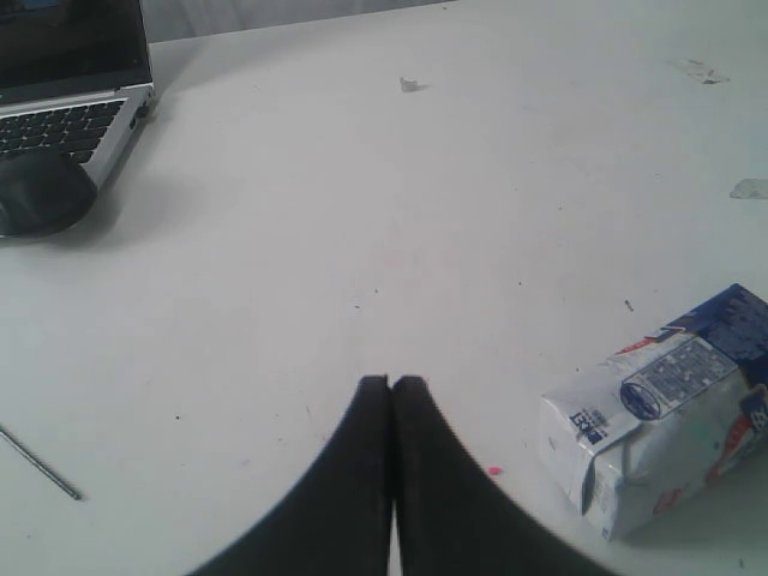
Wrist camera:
(1) In the camera's view, would moving the gripper a little to the left bring it sideways nearer to the dark mouse?
A: yes
B: no
Solution: A
(2) Which half of a mirrored copy of this photo contains the dark mouse, right or left?
A: left
B: right
Solution: B
